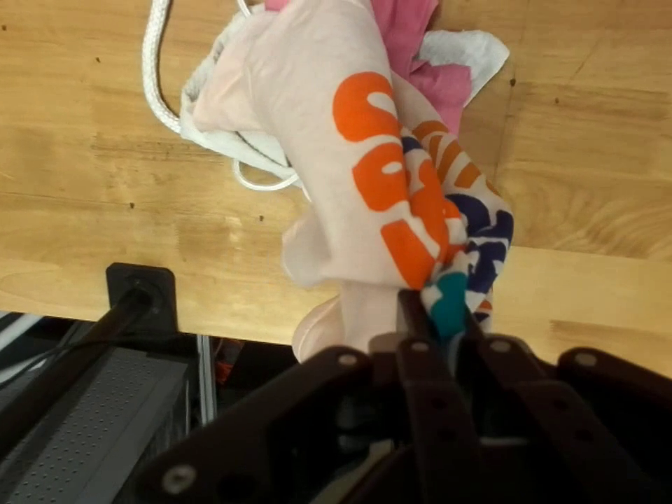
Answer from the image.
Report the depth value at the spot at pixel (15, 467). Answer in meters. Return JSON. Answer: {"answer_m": 1.096}
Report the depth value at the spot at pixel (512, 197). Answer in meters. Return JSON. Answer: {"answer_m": 0.491}
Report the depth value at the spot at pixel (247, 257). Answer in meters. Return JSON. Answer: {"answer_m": 0.549}
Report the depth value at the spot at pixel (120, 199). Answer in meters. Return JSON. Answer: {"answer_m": 0.541}
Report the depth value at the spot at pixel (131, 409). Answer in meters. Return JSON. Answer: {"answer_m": 1.302}
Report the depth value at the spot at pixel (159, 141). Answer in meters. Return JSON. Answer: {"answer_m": 0.512}
